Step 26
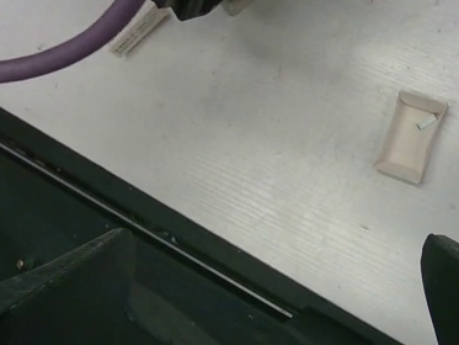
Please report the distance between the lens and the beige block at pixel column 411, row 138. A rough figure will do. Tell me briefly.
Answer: Estimated at 12 inches.
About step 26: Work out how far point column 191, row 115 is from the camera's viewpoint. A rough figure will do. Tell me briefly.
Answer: About 15 inches.
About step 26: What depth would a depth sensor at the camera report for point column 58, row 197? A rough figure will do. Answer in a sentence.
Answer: The camera is 17 inches from point column 58, row 197.
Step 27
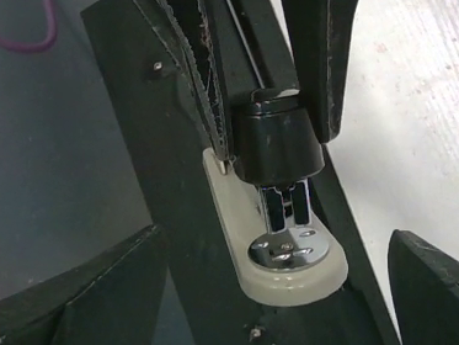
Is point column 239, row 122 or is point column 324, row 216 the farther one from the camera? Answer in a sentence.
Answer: The farther one is point column 324, row 216.
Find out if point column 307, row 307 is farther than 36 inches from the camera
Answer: No
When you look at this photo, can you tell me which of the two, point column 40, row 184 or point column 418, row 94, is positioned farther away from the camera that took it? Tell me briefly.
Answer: point column 40, row 184
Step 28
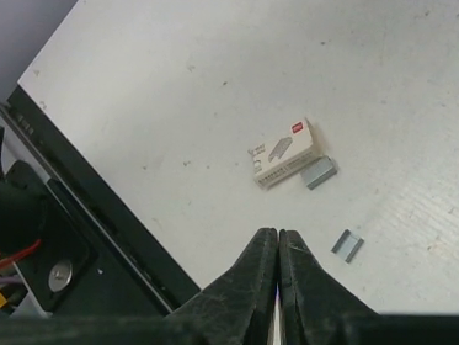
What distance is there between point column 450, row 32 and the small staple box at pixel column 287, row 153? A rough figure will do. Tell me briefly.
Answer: About 6 inches.
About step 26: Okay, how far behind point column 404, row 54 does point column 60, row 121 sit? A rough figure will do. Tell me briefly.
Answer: 5 inches more distance.
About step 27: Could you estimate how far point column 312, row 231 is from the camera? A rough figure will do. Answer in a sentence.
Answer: That's 6 inches.
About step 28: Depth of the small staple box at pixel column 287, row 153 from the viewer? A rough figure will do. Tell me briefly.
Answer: 14 inches.
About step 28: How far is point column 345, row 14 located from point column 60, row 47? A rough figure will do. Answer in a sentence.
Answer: It's about 16 inches.
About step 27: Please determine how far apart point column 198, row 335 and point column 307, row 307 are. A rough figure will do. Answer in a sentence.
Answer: I'd say 4 inches.
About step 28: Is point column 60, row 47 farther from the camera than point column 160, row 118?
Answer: Yes
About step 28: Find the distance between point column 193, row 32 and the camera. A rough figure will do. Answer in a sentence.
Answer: It's 20 inches away.
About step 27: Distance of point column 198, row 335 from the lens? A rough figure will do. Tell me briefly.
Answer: 16 inches, roughly.
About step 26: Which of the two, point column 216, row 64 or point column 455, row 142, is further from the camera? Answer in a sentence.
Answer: Point column 216, row 64 is the more distant one.
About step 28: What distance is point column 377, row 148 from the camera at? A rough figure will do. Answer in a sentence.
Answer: The camera is 13 inches from point column 377, row 148.
